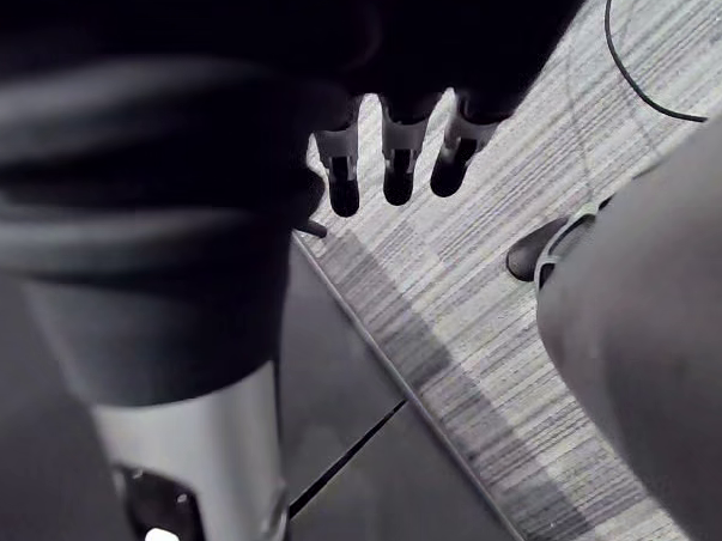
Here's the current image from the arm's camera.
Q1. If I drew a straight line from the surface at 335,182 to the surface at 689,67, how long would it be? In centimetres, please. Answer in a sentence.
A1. Measured point to point, the surface at 335,182 and the surface at 689,67 are 62.1 centimetres apart.

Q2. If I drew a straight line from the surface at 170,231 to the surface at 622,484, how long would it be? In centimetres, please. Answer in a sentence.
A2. Measured point to point, the surface at 170,231 and the surface at 622,484 are 67.8 centimetres apart.

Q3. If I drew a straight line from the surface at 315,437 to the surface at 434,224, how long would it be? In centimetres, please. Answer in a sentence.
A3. Measured point to point, the surface at 315,437 and the surface at 434,224 are 48.2 centimetres apart.

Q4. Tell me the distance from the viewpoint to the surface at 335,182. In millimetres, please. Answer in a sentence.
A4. In camera coordinates, the surface at 335,182 has a depth of 159 millimetres.

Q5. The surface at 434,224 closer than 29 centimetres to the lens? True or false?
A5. False

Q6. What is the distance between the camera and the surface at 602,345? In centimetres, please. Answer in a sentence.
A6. Seen from the camera, the surface at 602,345 lies at a depth of 10.7 centimetres.

